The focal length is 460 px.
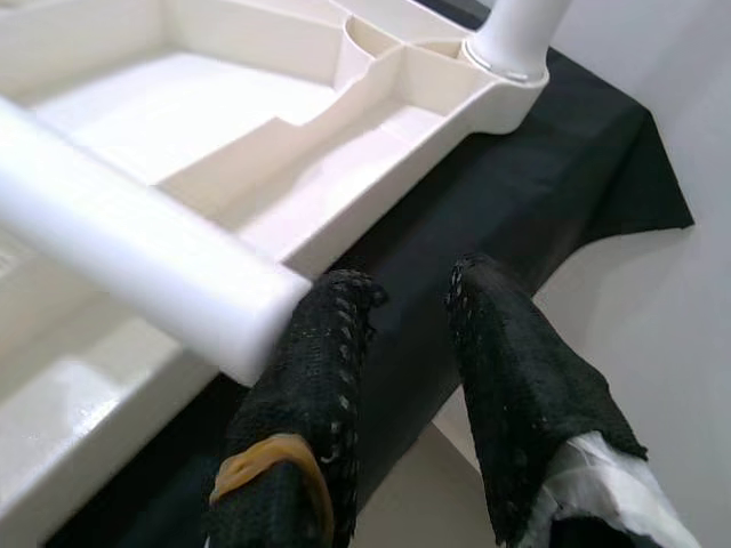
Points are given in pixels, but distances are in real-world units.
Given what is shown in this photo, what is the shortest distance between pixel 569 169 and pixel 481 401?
246 millimetres

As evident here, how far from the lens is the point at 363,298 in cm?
8.6

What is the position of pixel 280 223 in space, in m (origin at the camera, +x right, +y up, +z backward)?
(-0.038, 0.019, -0.203)

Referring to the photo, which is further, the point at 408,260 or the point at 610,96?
the point at 610,96

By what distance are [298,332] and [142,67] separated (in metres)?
0.246

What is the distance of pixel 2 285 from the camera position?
0.418 ft

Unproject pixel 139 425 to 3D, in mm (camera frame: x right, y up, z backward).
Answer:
(-66, -46, -134)

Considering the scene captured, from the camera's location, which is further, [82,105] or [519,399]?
[82,105]

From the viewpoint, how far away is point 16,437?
0.129 m

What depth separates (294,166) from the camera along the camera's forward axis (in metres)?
0.228

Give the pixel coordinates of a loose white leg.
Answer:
[136, 268]

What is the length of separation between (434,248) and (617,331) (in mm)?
311

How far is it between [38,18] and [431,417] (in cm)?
25.7

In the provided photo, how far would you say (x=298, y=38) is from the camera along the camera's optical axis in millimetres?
261

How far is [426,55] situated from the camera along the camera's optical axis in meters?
0.261

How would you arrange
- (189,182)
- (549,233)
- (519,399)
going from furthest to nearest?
(549,233)
(189,182)
(519,399)

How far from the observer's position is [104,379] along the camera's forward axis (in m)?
0.144

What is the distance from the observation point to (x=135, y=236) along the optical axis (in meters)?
0.097
